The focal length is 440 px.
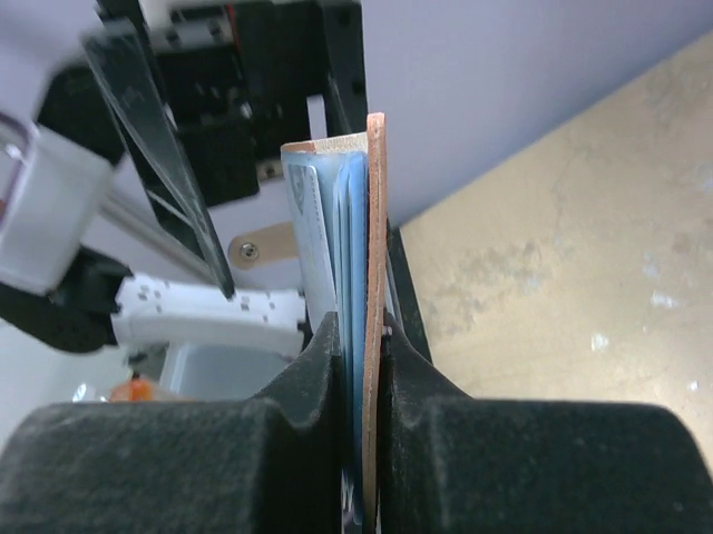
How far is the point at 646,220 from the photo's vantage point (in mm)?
473

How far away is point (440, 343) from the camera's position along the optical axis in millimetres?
555

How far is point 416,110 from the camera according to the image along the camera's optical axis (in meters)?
0.642

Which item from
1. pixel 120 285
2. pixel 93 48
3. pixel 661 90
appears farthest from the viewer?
pixel 661 90

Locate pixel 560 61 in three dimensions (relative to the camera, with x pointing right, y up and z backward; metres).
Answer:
(0.275, 0.295, -0.603)

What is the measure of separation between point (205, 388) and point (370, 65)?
0.635 m

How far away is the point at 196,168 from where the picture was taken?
228mm

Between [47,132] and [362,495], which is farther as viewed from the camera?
[47,132]

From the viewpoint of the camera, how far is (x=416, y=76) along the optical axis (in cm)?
60.7

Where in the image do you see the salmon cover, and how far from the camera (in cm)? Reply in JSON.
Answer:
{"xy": [374, 223], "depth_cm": 9.8}

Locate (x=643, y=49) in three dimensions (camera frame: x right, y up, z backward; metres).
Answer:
(0.385, 0.308, -0.594)

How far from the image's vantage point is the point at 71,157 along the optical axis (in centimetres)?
32.6

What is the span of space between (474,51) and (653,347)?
0.433 m

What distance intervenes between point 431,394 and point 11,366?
298.6 cm

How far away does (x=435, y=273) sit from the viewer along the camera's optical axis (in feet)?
2.072

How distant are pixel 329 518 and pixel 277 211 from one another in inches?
27.69

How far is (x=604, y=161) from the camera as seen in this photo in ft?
1.813

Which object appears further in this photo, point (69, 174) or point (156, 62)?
point (69, 174)
